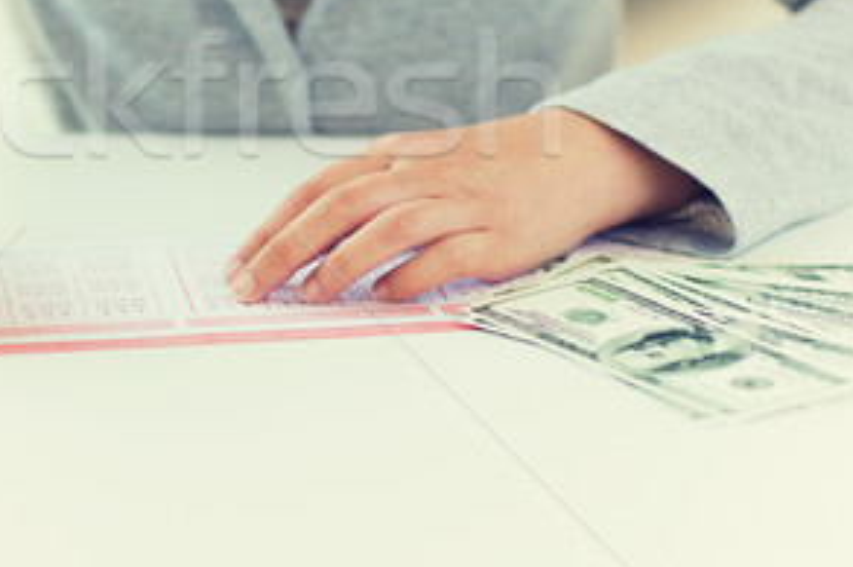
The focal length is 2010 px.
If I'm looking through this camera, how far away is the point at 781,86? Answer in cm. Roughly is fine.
94 cm.
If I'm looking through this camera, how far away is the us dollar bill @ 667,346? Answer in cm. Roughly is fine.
78 cm.
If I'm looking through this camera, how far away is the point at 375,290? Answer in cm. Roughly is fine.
83 cm.
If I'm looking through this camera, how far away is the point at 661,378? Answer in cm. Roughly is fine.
75 cm.
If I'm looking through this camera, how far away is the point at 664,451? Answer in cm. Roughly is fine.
70 cm.
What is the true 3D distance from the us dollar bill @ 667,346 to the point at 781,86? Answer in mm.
216 mm.
